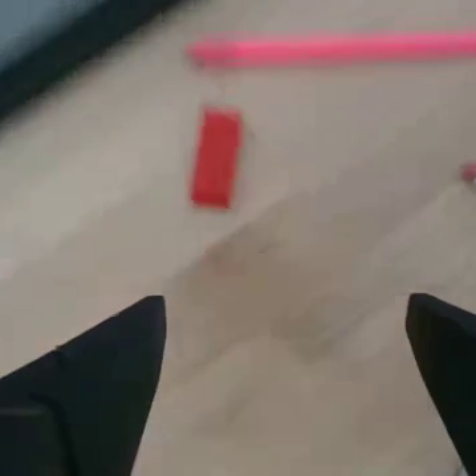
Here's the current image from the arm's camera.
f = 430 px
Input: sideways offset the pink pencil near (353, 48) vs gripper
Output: Right: 4.3 centimetres.
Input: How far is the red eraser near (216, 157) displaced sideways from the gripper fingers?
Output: Left: 2.7 centimetres.
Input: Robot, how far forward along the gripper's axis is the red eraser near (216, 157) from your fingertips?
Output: About 12.1 centimetres.
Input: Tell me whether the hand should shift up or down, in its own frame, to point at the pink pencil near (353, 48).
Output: Up.
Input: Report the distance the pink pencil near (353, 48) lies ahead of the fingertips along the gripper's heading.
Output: About 14.8 centimetres.
